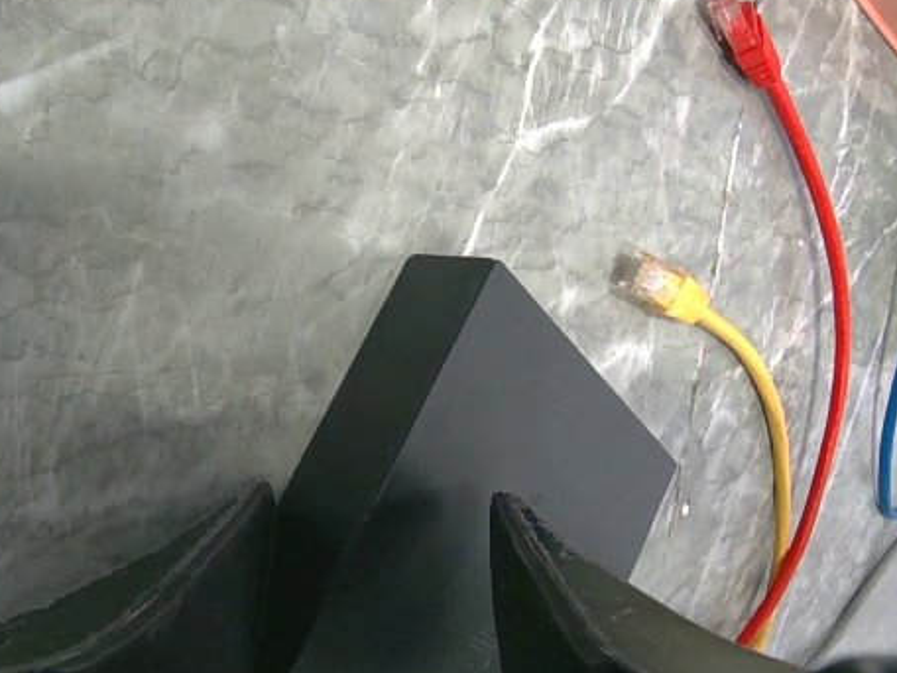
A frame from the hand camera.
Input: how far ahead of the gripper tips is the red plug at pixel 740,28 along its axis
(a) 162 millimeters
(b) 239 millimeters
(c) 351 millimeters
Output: (a) 162 millimeters
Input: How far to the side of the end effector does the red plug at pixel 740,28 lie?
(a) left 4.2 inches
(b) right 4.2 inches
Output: (b) right 4.2 inches
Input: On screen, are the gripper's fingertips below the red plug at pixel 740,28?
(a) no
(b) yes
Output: (b) yes
